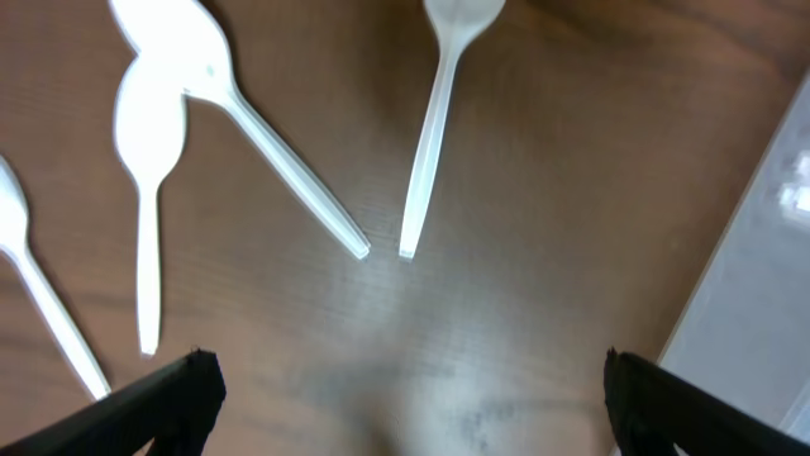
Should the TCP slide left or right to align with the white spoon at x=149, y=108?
left
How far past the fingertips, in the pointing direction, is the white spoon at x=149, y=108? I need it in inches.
about 5.5 in
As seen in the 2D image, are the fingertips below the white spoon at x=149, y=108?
yes
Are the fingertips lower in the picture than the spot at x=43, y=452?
no
